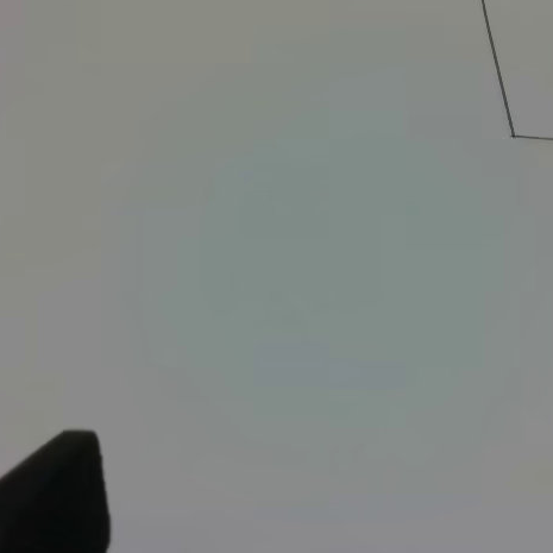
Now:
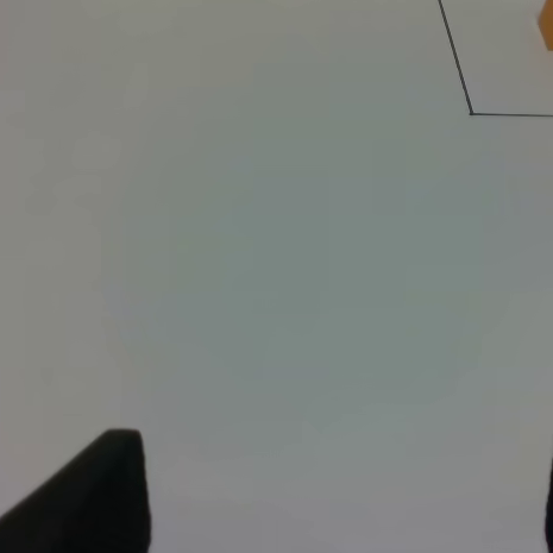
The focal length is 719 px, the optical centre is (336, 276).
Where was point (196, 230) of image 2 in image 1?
[240, 230]
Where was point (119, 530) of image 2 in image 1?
on the gripper
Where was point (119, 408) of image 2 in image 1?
[158, 395]
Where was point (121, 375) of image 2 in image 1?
[162, 364]
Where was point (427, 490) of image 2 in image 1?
[449, 497]
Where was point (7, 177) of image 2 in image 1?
[65, 168]
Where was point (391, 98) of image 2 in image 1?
[435, 115]
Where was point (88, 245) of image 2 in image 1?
[137, 238]
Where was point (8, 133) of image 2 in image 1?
[68, 127]
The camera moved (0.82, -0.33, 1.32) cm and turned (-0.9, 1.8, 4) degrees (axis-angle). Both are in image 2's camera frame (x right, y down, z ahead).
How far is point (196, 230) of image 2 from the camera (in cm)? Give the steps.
Match in image 1: (240, 230)
Lens distortion: small
Without the rotation = (240, 230) rotated by (0.9, -1.8, -4) degrees = (213, 226)
Shift in x = 213 - 196 = 17 px
Pixels from centre = 213 - 336 = -123 px
Depth = (focal length · move right - pixels from centre · move ahead) / shift = (719 · 0.82 - (-123) · 1.32) / 17 = (589.58 - (-162.36)) / 17 = 751.94 / 17 = 44.2 cm
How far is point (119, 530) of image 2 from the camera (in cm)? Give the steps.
Match in image 1: it moves with the camera, so can't triangulate
Depth ≈ 10.7 cm
